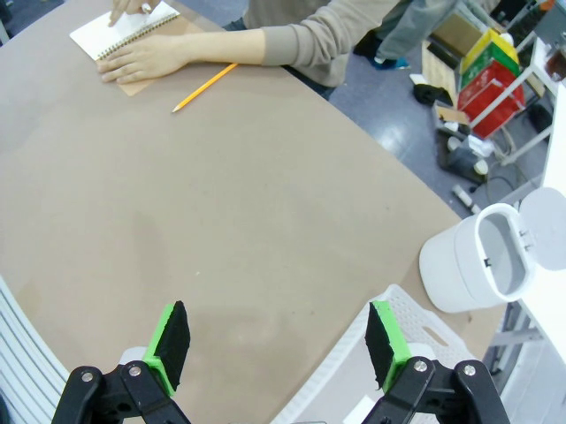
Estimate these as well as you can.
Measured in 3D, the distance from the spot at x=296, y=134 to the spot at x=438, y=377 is 18 inches.
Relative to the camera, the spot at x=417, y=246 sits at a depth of 19 inches.
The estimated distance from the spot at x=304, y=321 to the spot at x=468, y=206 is 64 inches.
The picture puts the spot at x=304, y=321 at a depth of 16 inches.
